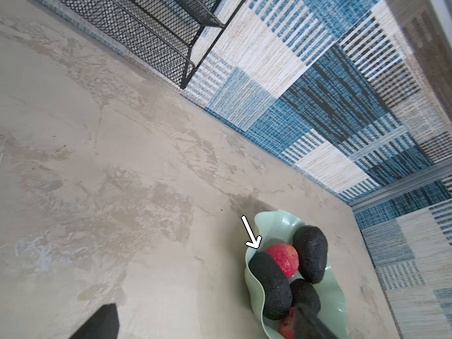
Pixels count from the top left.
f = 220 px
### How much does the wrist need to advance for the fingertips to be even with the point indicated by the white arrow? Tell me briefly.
19.9 cm along the approach axis.

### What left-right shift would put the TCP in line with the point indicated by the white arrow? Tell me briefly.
Maybe 7.9 cm right.

